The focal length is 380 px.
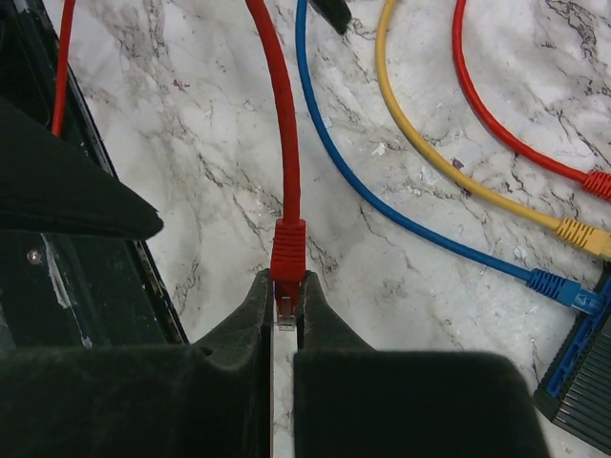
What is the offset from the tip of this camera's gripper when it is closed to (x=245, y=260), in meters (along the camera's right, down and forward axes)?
(-0.036, 0.000, 0.103)

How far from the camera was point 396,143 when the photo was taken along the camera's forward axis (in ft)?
0.761

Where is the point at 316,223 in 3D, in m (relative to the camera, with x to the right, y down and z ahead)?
(0.005, -0.005, 0.242)

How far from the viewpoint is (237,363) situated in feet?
0.207

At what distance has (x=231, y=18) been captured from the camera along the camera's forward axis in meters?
0.264

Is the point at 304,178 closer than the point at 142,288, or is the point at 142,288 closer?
the point at 304,178

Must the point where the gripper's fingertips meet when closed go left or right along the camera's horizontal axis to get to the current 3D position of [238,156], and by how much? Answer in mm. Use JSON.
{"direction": "left", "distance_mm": 43}

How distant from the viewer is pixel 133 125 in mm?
280

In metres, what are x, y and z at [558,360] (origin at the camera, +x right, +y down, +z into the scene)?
(0.135, 0.070, 0.200)

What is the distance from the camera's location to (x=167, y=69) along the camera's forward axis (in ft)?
0.902

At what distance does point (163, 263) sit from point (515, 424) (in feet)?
0.875

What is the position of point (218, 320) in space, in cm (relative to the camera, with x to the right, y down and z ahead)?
(-6.2, 6.0, 25.5)

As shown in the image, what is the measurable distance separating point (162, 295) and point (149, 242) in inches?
1.55

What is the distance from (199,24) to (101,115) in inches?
4.04

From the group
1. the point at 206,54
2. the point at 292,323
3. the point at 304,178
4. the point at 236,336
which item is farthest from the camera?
the point at 206,54

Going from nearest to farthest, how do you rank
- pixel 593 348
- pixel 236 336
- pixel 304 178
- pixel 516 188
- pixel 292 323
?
pixel 236 336
pixel 292 323
pixel 593 348
pixel 516 188
pixel 304 178

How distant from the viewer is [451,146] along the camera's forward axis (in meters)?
0.224

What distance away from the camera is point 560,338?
0.205 meters

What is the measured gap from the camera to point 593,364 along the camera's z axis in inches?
7.06

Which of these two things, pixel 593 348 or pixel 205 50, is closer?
pixel 593 348

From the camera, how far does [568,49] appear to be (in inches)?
8.32

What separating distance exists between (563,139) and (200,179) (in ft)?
0.746

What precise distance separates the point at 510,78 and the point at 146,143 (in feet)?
0.811

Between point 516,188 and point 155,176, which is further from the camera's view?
point 155,176

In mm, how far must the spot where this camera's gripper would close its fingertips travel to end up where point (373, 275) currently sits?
95

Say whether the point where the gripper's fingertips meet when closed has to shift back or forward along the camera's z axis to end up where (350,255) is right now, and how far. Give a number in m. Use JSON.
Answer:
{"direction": "forward", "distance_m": 0.087}

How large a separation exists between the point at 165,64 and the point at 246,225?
13.8 centimetres
